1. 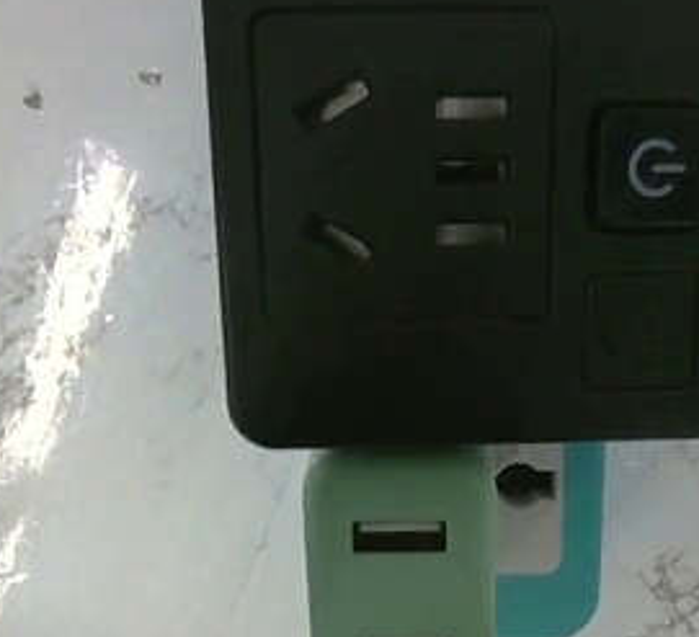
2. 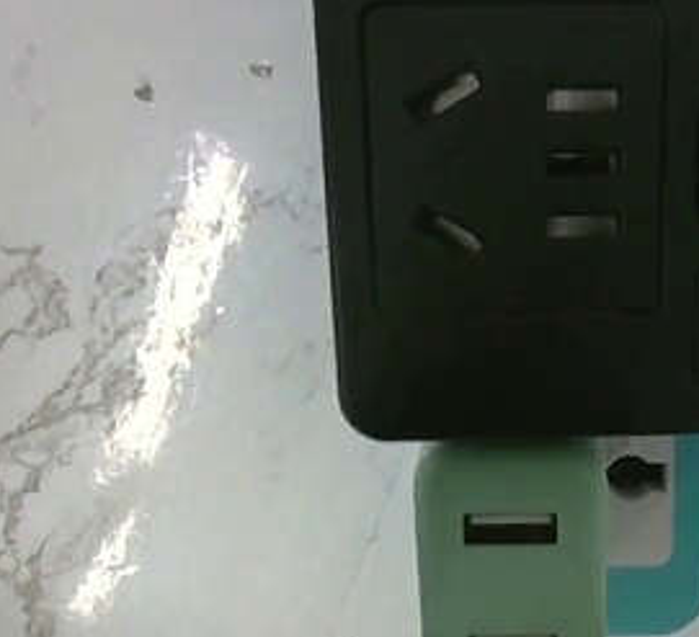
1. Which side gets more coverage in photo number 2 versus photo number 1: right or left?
Left.
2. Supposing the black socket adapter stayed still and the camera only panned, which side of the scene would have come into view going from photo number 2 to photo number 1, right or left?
Right.
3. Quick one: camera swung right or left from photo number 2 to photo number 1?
Right.
